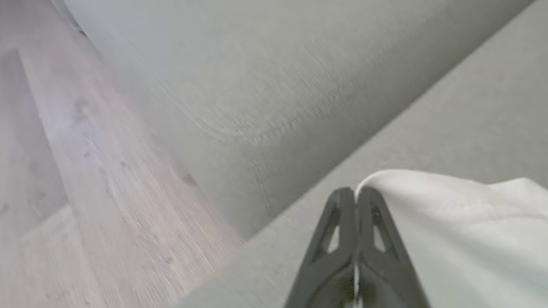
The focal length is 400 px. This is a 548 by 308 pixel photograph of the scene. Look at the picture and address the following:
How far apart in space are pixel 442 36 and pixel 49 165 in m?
1.053

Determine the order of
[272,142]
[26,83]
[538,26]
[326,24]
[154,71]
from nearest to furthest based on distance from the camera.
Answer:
[538,26]
[272,142]
[326,24]
[154,71]
[26,83]

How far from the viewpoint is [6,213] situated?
1066mm

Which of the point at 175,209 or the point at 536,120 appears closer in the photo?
the point at 536,120

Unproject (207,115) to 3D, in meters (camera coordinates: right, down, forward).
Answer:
(-0.067, -0.040, 0.437)

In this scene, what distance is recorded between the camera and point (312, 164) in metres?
0.395

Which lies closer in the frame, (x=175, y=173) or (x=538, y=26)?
(x=538, y=26)

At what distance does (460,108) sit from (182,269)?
0.610 metres

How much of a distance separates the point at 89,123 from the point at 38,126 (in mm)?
205

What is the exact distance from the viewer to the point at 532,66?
266 mm

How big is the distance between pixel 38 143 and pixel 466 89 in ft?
4.040

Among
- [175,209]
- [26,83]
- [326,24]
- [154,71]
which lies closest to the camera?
[326,24]

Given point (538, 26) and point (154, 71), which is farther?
point (154, 71)

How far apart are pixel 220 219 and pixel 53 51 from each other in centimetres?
125.0

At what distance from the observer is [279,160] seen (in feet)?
1.285

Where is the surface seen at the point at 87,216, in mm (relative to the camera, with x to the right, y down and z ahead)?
(-397, 137, 947)

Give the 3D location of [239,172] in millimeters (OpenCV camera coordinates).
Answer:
(-33, 18, 411)

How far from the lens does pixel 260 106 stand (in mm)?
402

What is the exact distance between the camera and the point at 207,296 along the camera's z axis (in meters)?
0.256

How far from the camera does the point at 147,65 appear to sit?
22.15 inches

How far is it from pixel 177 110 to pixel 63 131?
89.2cm

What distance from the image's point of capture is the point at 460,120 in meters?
0.262

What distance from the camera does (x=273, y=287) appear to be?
0.768 ft
